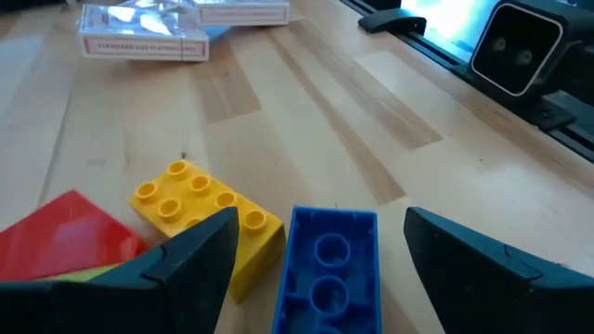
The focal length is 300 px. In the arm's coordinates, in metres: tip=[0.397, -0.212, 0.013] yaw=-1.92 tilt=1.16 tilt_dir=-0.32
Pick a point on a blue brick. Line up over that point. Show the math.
Blue brick: pixel (329, 291)
Where the gripper would land: (326, 231)
Error right in the picture ≈ -0.001 m
Error up in the picture ≈ -0.022 m
Picture right, in the arm's axes = (cos(yaw), sin(yaw)) = (cos(-1.92), sin(-1.92)) = (-0.342, -0.940)
Picture up, in the arm's axes = (-sin(yaw), cos(yaw)) = (0.940, -0.342)
Move = error right × picture right + error up × picture up = -0.001 × (-0.342, -0.940) + (-0.022) × (0.940, -0.342) = (-0.020, 0.008) m
New position = tip + move = (0.397, -0.212) + (-0.020, 0.008) = (0.377, -0.204) m
Length of the move = √((-0.020)² + 0.008²) = 0.022 m
Lined up already (within 0.02 m)? 0.022 ≥ 0.02, so no
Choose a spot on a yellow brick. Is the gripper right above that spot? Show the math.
Yellow brick: pixel (176, 199)
Where the gripper would land: (326, 231)
Error right in the picture ≈ -0.059 m
Error up in the picture ≈ 0.012 m
Picture right, in the arm's axes = (cos(yaw), sin(yaw)) = (cos(-1.92), sin(-1.92)) = (-0.342, -0.940)
Picture up, in the arm's axes = (-sin(yaw), cos(yaw)) = (0.940, -0.342)
Move = error right × picture right + error up × picture up = -0.059 × (-0.342, -0.940) + 0.012 × (0.940, -0.342) = (0.031, 0.051) m
New position = tip + move = (0.397, -0.212) + (0.031, 0.051) = (0.428, -0.161) m
Length of the move = √(0.031² + 0.051²) = 0.060 m
Lined up (within 0.02 m)? 0.060 ≥ 0.02, so no
